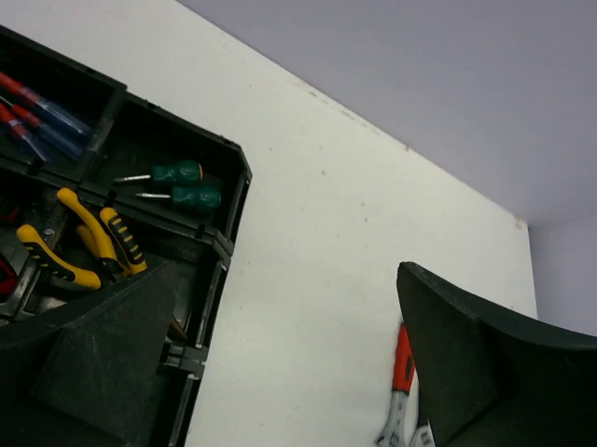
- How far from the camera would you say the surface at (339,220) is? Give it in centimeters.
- approx. 58.2 cm
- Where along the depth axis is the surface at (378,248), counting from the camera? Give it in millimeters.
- approx. 610 mm
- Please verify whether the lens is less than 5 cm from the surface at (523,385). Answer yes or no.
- no
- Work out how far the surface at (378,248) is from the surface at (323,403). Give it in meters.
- approx. 0.259 m
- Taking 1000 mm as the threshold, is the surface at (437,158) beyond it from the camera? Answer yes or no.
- no
